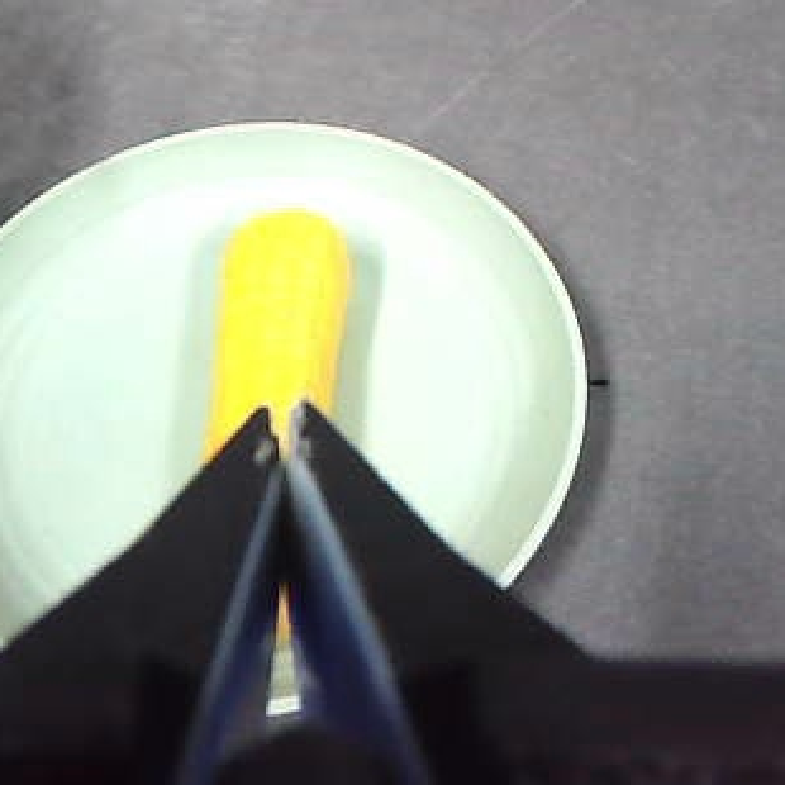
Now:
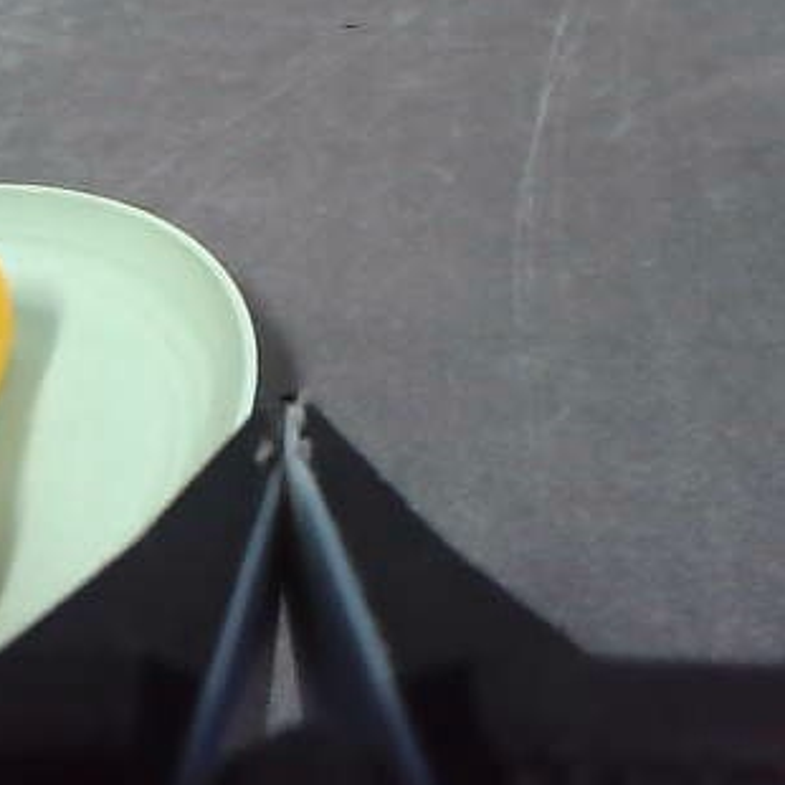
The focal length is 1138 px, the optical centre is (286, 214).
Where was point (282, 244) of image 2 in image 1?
[590, 200]
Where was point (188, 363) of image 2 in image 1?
[510, 341]
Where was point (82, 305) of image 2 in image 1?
[406, 258]
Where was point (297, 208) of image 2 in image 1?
[605, 157]
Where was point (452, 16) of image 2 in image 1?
out of view
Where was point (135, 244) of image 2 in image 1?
[460, 208]
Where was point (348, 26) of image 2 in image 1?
out of view
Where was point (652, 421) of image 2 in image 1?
out of view
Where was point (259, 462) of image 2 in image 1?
on the gripper
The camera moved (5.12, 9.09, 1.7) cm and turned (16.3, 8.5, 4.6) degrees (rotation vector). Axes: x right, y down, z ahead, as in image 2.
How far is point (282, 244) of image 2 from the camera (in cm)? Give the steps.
Match in image 1: (590, 200)
Lens distortion: small
With the camera's turn undone = (590, 200) rotated by (-16.3, -8.5, -4.6) degrees = (432, 509)
Shift in y = 509 - 244 = 265 px
Pixels from centre = 509 - 214 = 295 px
Depth = (focal length × move down - pixels from centre × move ahead) / shift = (1138 × 9.09 - 295 × 1.7) / 265 = (10344.42 - 501.5) / 265 = 9842.92 / 265 = 37.1 cm
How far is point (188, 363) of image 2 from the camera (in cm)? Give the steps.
Match in image 1: (510, 341)
Lens distortion: small
With the camera's turn undone = (510, 341) rotated by (-16.3, -8.5, -4.6) degrees = (371, 670)
Shift in y = 670 - 363 = 307 px
Pixels from centre = 670 - 214 = 456 px
Depth = (focal length × move down - pixels from centre × move ahead) / shift = (1138 × 9.09 - 456 × 1.7) / 307 = (10344.42 - 775.2) / 307 = 9569.22 / 307 = 31.2 cm
